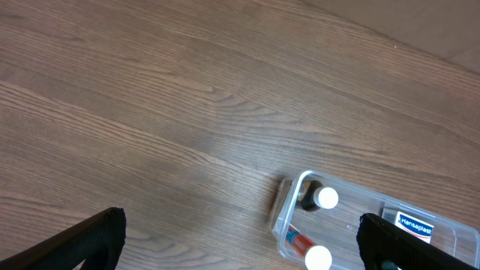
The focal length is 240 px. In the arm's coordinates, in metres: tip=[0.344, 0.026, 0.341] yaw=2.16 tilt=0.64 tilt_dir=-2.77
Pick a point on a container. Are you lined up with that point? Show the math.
Container: at (328, 225)
Spot straight below the gripper: (208, 186)
Gap right in the image ≈ 0.227 m
Gap up in the image ≈ -0.071 m
Image right, in the arm's axes = (cos(yaw), sin(yaw)) = (cos(2.16), sin(2.16)) = (-0.556, 0.831)
Image up, in the arm's axes = (-sin(yaw), cos(yaw)) = (-0.831, -0.556)
Move = gap right · image right + gap up · image up = 0.227 · (-0.556, 0.831) + (-0.071) · (-0.831, -0.556) = (-0.067, 0.228) m
Target = tip + move = (0.344, 0.026) + (-0.067, 0.228) = (0.277, 0.254) m
Distance to move = √((-0.067)² + 0.228²) = 0.238 m
Lined up (within 0.02 m)? 0.238 ≥ 0.02, so no
